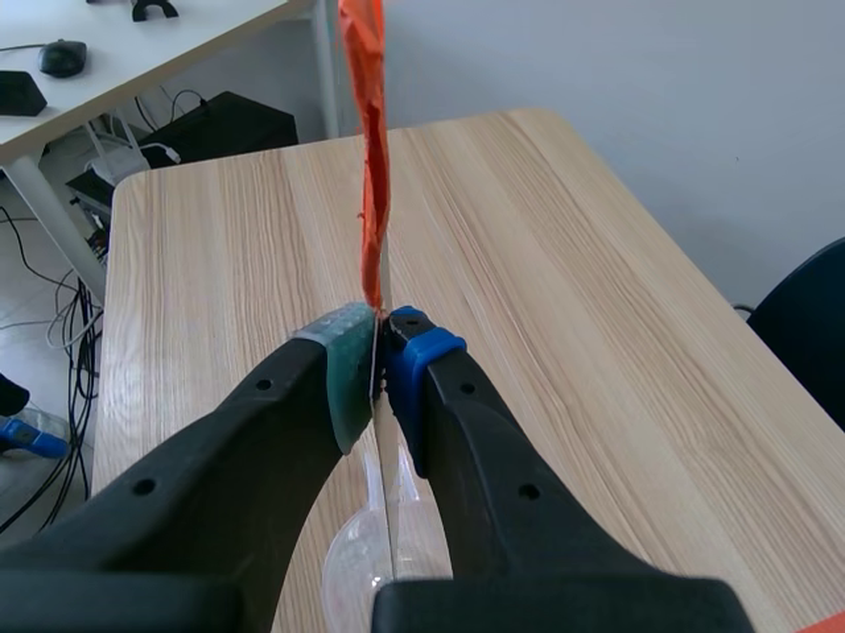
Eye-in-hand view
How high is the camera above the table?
399 millimeters

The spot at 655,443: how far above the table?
0 millimeters

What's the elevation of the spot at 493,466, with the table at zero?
333 millimeters

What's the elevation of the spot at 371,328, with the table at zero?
308 millimeters

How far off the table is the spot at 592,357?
0 millimeters

